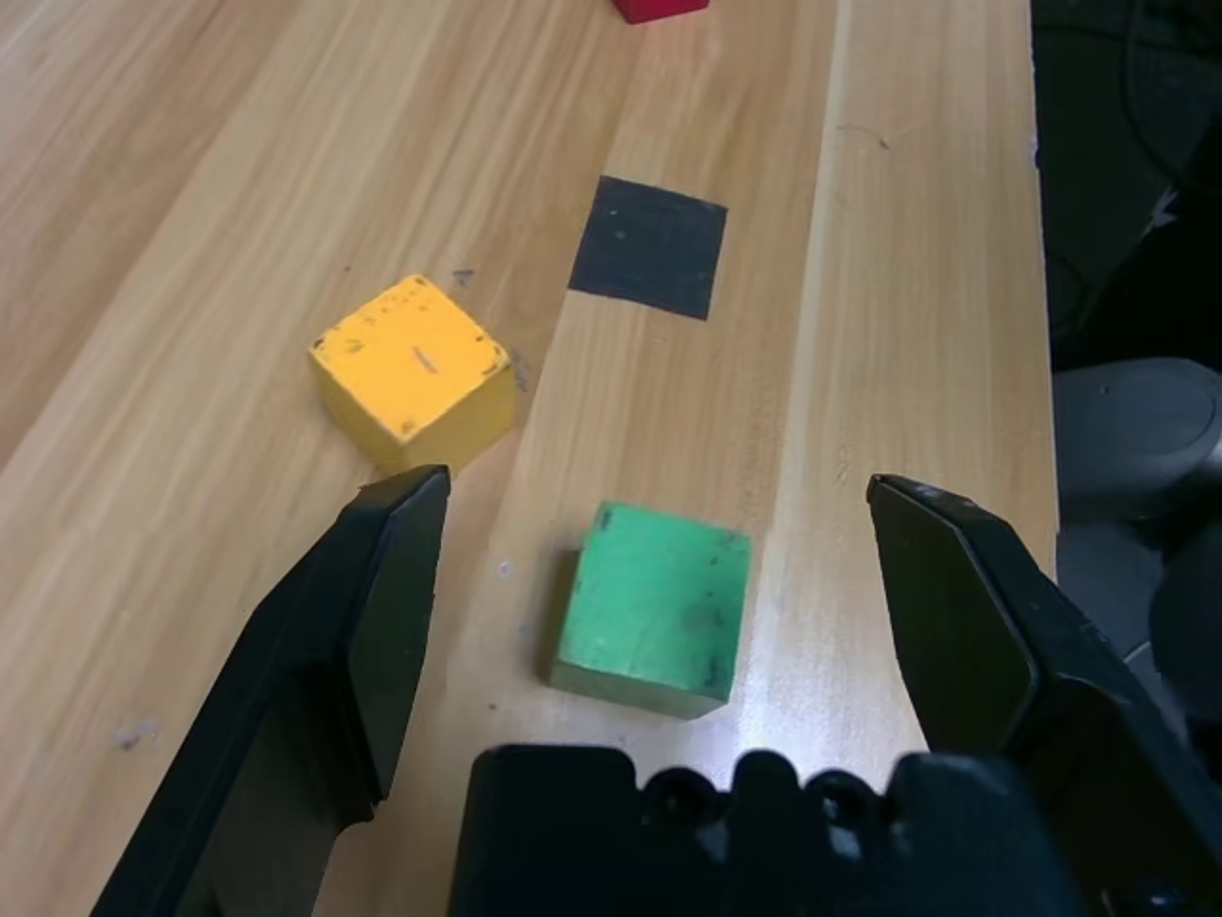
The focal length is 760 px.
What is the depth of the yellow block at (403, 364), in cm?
21.0
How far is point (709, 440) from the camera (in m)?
0.235
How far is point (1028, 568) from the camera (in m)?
0.090
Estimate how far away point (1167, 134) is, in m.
1.336
